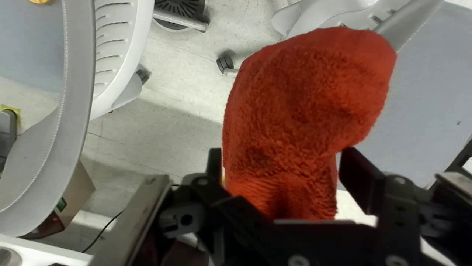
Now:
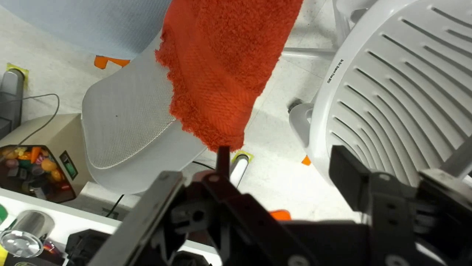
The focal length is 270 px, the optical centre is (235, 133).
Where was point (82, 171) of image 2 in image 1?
[71, 202]
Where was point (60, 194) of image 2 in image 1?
[52, 226]
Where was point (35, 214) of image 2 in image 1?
[3, 251]
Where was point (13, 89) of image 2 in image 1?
[6, 128]
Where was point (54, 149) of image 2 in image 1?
hidden
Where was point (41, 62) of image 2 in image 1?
[31, 101]
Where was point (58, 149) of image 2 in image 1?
hidden
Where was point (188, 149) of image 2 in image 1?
[55, 191]
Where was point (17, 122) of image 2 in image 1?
hidden
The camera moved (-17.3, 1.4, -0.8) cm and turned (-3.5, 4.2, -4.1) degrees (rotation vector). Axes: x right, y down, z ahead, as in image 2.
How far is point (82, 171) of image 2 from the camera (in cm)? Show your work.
Match in image 1: (71, 202)
Lens distortion: small
Without the rotation = (71, 202) rotated by (3.5, -4.2, 4.1) degrees = (41, 175)
Disparity in x = 41 - 82 = -41 px
Pixels from centre = 41 - 235 = -194 px
Depth = (focal length · move right - pixels from centre · move ahead) / disparity = (270 · (-17.3) - (-194) · (-0.8)) / (-41) = (-4671 - 155.2) / (-41) = -4826.2 / (-41) = 117.7 cm
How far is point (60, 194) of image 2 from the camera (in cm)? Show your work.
Match in image 1: (52, 226)
Lens distortion: small
Without the rotation = (52, 226) rotated by (3.5, -4.2, 4.1) degrees = (19, 198)
Disparity in x = 19 - 60 = -41 px
Pixels from centre = 19 - 235 = -216 px
Depth = (focal length · move right - pixels from centre · move ahead) / disparity = (270 · (-17.3) - (-216) · (-0.8)) / (-41) = (-4671 - 172.8) / (-41) = -4843.8 / (-41) = 118.1 cm
